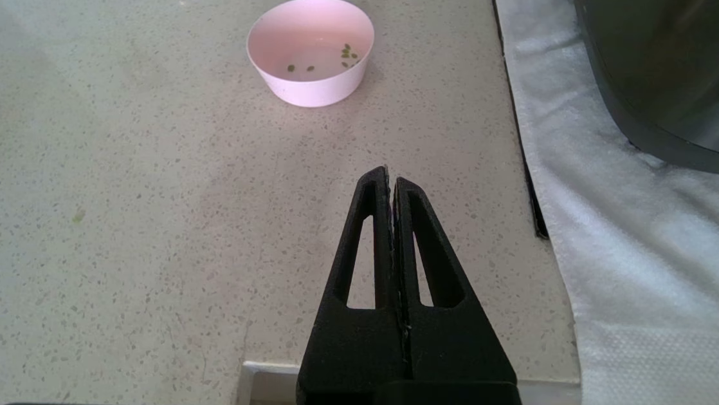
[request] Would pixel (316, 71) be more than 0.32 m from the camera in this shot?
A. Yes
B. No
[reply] A
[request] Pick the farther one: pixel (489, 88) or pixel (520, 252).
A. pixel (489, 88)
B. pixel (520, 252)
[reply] A
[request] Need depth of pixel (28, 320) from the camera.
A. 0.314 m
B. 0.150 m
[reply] A
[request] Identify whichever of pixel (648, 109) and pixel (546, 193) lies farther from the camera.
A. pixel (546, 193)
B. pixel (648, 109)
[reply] A
